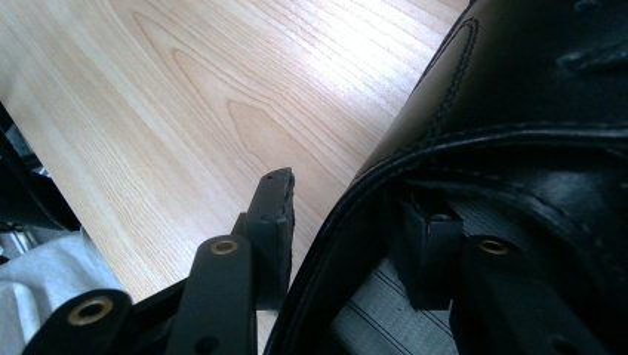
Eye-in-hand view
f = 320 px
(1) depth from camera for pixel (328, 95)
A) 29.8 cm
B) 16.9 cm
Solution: B
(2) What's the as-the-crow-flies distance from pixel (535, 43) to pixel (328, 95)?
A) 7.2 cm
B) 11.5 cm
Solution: B
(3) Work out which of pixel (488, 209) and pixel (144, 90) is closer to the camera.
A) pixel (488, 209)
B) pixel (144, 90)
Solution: A
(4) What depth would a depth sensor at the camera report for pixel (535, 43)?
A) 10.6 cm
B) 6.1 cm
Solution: B
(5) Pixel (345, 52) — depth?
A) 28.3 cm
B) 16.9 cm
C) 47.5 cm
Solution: B
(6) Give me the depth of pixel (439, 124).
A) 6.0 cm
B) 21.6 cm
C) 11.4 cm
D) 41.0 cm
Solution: A
